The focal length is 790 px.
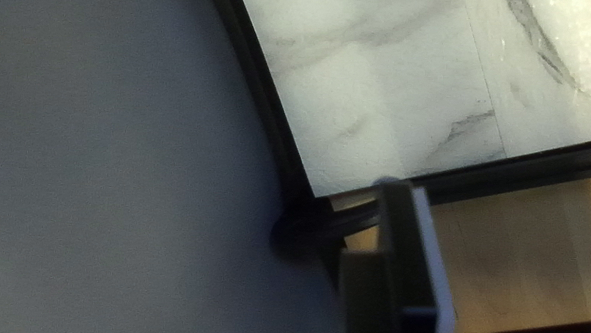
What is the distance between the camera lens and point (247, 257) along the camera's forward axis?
1.960ft

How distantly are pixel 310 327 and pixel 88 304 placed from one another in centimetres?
27.7

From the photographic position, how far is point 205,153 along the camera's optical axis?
56.8 centimetres

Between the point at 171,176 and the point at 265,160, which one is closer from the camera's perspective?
the point at 171,176

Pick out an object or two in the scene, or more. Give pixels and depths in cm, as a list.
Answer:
- wooden strip (560, 254): 61.8 cm

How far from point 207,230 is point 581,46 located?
284 millimetres

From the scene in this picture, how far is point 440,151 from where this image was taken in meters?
0.600

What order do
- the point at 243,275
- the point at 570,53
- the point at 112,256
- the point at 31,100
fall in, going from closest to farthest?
1. the point at 31,100
2. the point at 112,256
3. the point at 570,53
4. the point at 243,275

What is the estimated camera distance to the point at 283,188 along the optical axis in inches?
25.75

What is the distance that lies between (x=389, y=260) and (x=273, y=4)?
490 millimetres

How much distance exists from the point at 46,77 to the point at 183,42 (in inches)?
6.02

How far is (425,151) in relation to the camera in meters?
0.603

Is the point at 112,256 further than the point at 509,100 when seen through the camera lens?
No

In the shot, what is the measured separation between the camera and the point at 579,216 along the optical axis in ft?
1.968

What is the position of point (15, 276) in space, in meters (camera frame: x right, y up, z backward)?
(-0.135, -0.054, -0.384)

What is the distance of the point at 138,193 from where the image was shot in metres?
0.488

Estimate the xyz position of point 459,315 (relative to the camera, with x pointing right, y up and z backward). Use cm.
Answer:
(14.1, -12.8, -67.1)

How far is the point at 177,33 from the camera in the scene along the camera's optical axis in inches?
22.25
